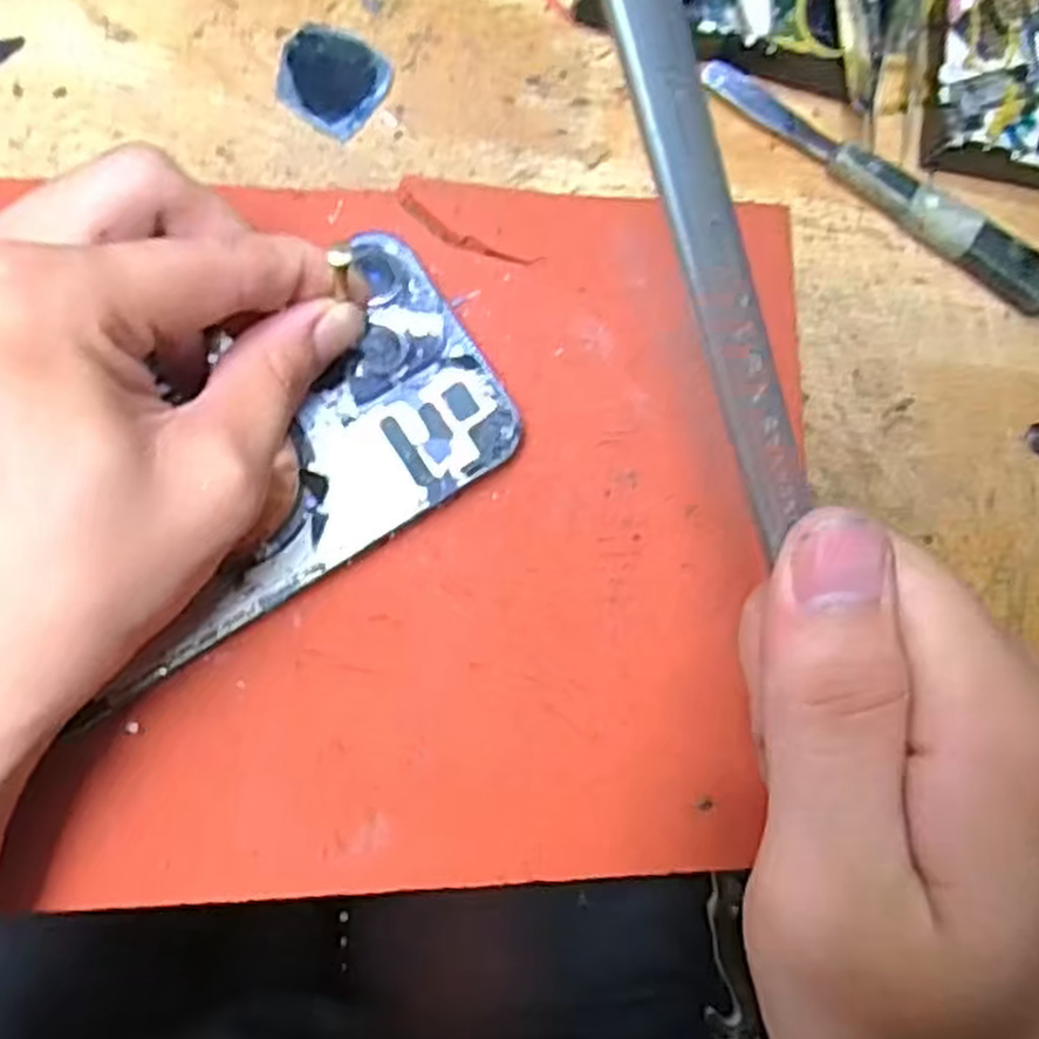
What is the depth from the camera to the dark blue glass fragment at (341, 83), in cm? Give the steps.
Opposite edges: (284, 44), (375, 111)
Actual size across the view ≈ 3.4 cm
Size in the image = √((375 − 284)² + (111 − 44)²) = 113 px
Focal length ≈ 910 px
Distance from the camera = focal length × actual size / size in the image = 910 × 3.4 / 113 = 27.4 cm
